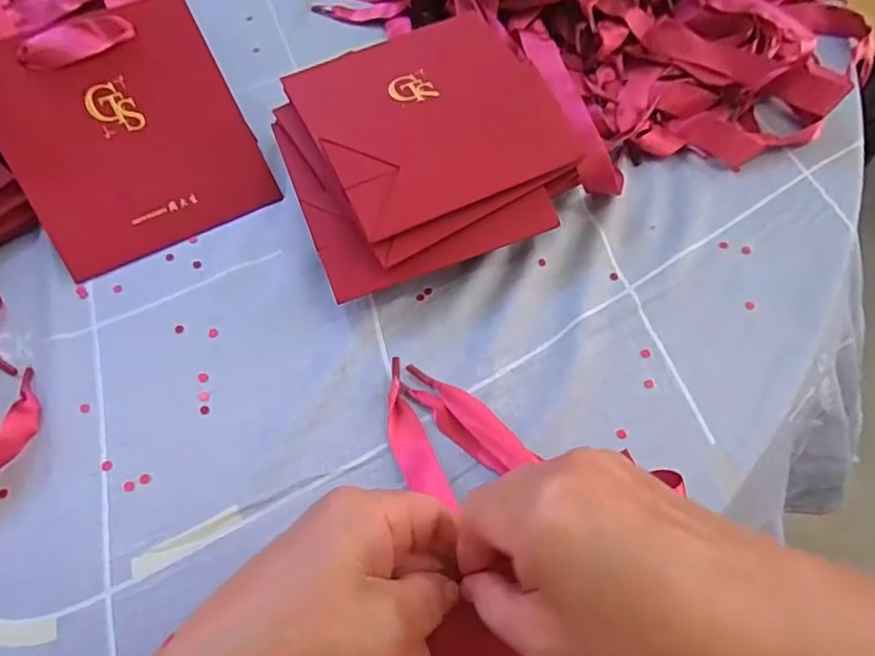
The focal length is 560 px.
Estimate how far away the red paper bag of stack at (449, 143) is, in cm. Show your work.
Edge pixels: (328, 161), (541, 76)
Actual size: about 13.9 cm
Size in the image = sqrt((541 - 328)^2 + (161 - 76)^2) = 229 px
Distance = focal length * actual size / size in the image = 560 * 13.9 / 229 = 34.0 cm
